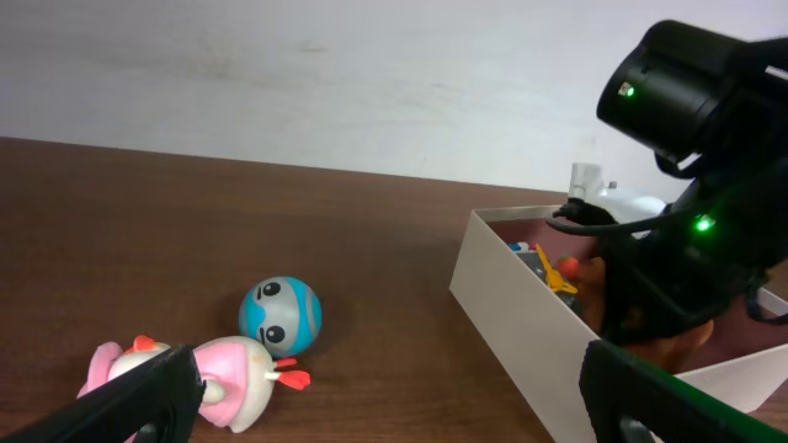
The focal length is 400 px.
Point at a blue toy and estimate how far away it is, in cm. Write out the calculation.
Position in the image: (280, 315)
Edge pixels: (250, 291), (315, 338)
Size in the image = √((315 - 250)² + (338 - 291)²) = 80 px
Real size ≈ 5.6 cm
Distance from the camera = focal length × real size / size in the image = 400 × 5.6 / 80 = 28.0 cm
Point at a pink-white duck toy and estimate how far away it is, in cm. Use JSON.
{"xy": [237, 364], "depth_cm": 23.3}
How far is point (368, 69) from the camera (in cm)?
55.4
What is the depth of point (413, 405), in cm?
28.5
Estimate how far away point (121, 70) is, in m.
0.52
